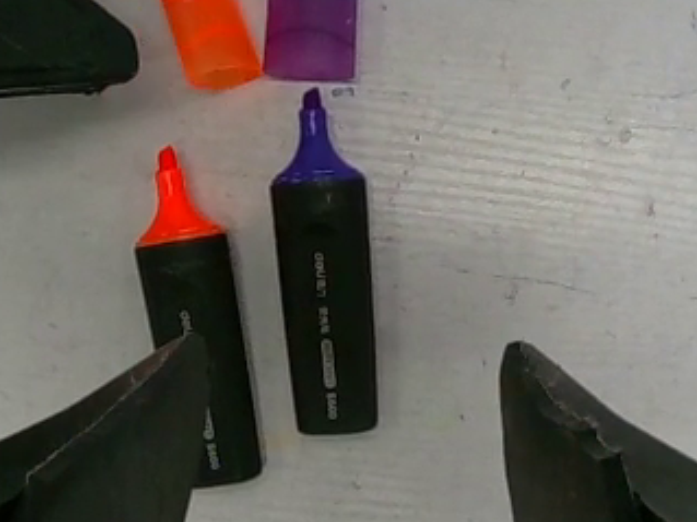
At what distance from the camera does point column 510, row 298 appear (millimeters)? The camera is 251 mm from point column 510, row 298.
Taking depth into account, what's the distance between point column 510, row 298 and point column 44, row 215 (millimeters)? ~145 mm
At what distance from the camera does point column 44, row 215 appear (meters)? 0.269 m from the camera.
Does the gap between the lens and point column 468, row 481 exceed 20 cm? yep
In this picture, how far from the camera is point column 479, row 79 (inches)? Around 9.9 in.
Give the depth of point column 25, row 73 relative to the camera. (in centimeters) Looks like 20.9 cm.
